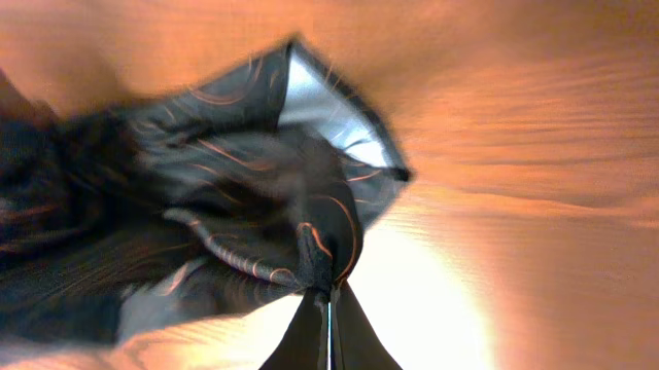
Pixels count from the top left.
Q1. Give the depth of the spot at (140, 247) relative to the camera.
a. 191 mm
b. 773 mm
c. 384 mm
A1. c

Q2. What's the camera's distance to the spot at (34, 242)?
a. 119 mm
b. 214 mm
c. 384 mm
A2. c

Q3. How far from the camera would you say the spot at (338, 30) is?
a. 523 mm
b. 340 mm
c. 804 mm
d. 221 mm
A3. b

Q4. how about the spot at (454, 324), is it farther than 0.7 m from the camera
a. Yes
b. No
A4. b

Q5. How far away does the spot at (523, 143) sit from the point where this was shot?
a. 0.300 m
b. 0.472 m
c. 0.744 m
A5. a

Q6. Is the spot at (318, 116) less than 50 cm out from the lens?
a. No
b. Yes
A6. b

